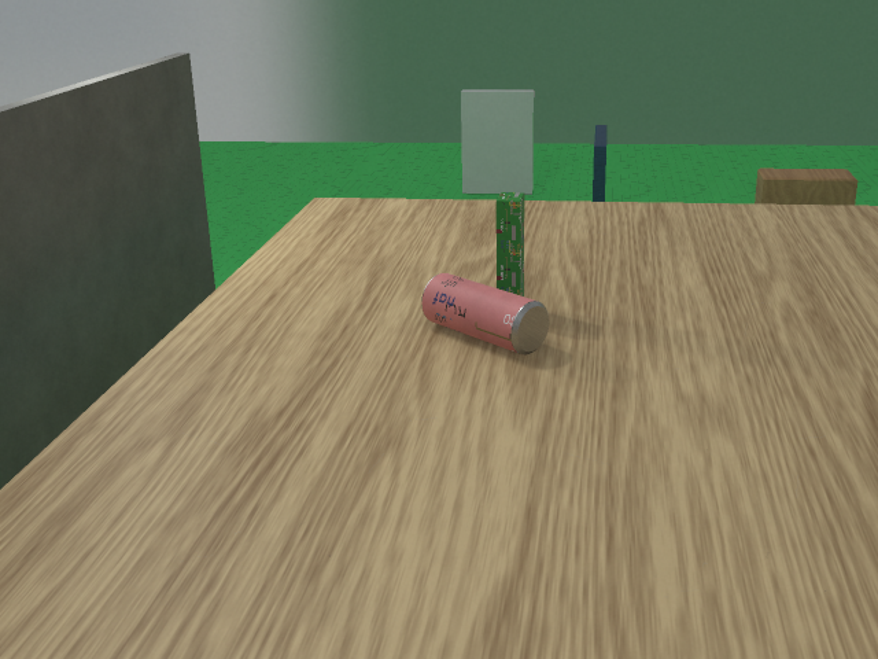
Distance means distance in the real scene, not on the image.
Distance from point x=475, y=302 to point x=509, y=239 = 9 centimetres
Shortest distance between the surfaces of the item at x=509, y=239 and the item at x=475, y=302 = 2 centimetres
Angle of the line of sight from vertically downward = 69°
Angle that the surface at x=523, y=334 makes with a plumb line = 0°
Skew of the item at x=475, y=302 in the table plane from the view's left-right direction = 47°
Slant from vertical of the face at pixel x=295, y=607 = 90°
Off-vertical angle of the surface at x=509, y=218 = 0°
